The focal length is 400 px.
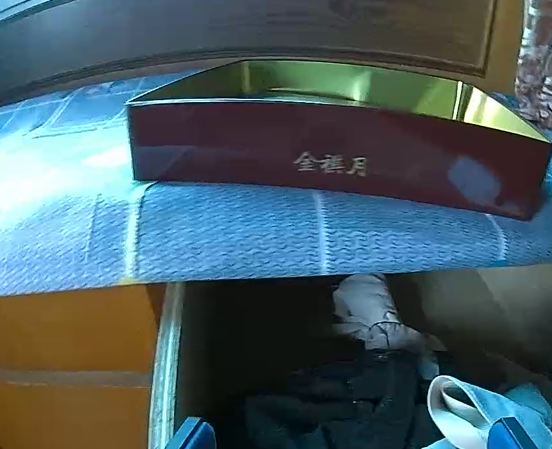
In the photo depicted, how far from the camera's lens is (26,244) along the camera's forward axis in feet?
0.73

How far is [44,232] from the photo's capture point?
224 millimetres

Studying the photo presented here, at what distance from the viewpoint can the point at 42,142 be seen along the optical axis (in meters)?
0.38

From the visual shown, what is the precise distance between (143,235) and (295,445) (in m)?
0.14

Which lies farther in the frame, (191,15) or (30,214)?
(191,15)

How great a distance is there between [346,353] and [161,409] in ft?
0.57

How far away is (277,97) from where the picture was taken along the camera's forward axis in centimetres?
48.8

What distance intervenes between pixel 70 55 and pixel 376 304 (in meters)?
0.65

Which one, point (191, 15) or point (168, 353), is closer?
point (168, 353)

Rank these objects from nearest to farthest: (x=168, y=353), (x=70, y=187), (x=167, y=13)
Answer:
(x=168, y=353), (x=70, y=187), (x=167, y=13)

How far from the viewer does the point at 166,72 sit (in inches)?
24.10

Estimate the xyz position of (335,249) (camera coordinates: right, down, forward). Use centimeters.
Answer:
(3.1, 1.3, 20.8)

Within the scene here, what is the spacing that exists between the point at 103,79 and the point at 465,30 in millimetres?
595

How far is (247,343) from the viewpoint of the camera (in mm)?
310

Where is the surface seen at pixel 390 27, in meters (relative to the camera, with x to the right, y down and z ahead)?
(0.163, -0.326, 0.576)

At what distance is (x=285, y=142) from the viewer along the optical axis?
22.7 centimetres

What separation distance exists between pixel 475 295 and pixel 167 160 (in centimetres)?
31.9

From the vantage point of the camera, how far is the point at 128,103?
235 mm

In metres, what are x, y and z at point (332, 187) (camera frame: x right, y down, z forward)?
(0.032, -0.022, 0.232)

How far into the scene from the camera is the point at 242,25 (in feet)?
1.92

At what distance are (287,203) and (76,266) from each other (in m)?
0.13

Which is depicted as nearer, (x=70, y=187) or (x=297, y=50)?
(x=70, y=187)

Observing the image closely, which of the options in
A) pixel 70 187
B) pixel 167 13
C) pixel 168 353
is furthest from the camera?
pixel 167 13
